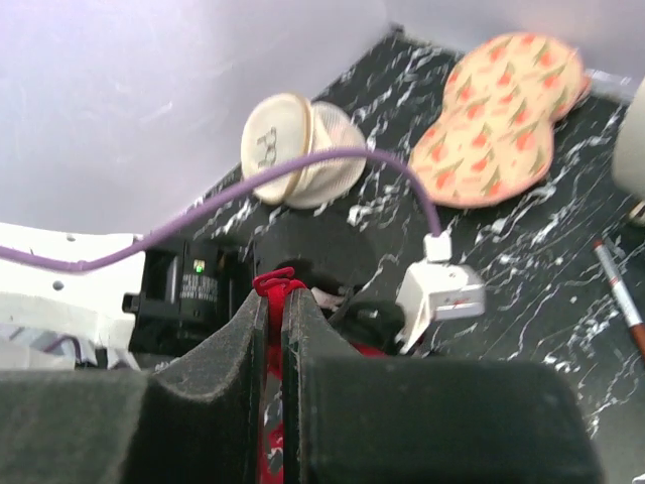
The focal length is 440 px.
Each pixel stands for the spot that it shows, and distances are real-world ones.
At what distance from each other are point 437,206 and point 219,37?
423 millimetres

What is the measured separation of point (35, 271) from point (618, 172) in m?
0.503

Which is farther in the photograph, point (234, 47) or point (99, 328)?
point (234, 47)

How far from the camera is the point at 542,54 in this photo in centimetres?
62.0

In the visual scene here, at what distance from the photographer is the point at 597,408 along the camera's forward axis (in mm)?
410

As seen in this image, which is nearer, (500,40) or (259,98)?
(500,40)

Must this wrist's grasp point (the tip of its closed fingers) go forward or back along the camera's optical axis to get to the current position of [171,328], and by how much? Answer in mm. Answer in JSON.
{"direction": "forward", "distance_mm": 127}

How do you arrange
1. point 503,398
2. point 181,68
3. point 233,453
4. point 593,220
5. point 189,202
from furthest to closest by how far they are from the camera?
point 189,202 > point 181,68 > point 593,220 > point 233,453 > point 503,398

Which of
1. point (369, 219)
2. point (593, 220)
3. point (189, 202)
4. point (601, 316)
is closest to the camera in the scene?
point (601, 316)

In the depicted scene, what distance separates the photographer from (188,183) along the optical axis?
30.60 inches

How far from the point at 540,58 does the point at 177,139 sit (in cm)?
56.0

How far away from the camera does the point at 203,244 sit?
1.010 ft

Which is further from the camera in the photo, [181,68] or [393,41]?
[393,41]

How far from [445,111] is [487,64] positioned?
9.2cm

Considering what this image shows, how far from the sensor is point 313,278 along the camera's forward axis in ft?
0.877

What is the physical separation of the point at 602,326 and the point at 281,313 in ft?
1.436

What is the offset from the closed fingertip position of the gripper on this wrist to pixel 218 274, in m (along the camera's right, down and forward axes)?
(-0.059, 0.004, 0.157)

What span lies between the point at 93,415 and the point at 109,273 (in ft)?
0.861

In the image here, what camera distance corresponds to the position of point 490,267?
520 mm

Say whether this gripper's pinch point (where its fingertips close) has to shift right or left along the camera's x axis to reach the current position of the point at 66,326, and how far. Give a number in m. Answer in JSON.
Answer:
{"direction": "left", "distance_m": 0.146}

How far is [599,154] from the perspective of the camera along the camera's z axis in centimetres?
56.1

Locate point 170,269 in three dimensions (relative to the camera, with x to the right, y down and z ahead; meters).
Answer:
(-0.101, 0.019, 0.287)

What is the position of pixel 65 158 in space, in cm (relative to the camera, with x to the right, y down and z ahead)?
(-37.8, -12.2, 62.2)

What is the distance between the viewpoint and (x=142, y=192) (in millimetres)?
730

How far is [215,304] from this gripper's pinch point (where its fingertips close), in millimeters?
159

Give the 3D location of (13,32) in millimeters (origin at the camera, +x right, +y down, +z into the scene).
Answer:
(-375, -254, 511)

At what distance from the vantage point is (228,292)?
0.309 m
